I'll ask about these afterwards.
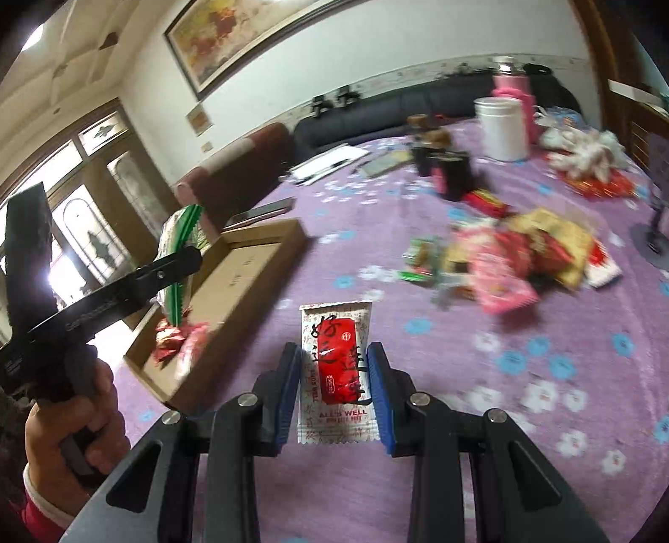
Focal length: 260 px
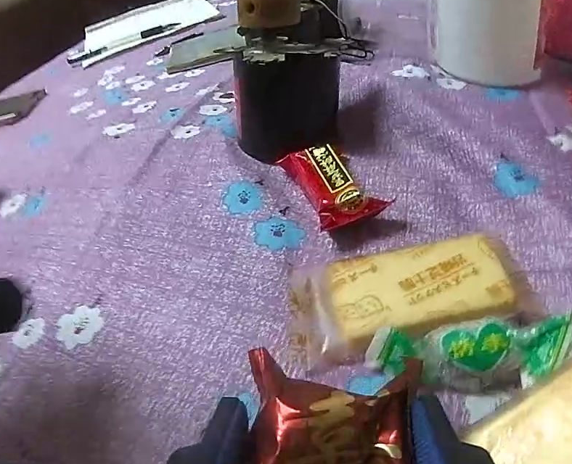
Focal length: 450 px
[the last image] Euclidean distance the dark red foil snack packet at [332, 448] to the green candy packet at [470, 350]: 2.0 inches
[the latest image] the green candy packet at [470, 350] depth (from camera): 4.8 inches
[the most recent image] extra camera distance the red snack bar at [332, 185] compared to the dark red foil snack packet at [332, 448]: 3.6 inches
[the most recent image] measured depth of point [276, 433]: 4.2 inches
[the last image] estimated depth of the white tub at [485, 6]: 9.9 inches
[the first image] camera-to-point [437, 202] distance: 12.7 inches
